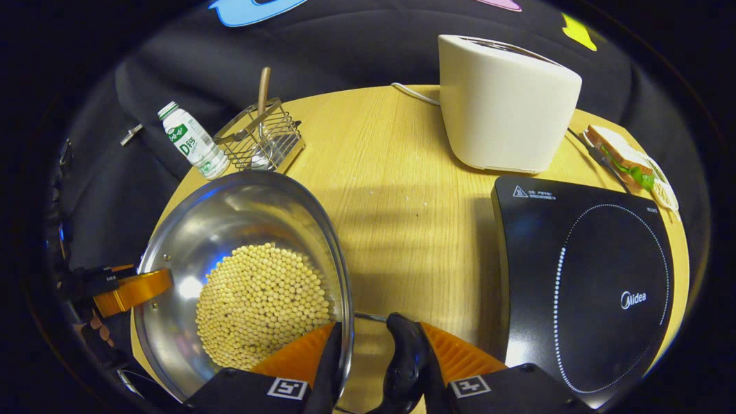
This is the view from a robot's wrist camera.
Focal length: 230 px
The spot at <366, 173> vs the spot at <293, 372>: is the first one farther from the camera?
Yes
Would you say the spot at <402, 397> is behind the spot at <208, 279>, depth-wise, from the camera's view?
No
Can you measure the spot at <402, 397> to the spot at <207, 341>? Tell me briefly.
roughly 21.5cm
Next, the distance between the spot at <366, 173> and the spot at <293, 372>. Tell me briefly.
Around 24.9cm, point to point.
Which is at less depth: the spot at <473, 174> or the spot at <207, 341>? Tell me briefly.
The spot at <207, 341>, it seems.
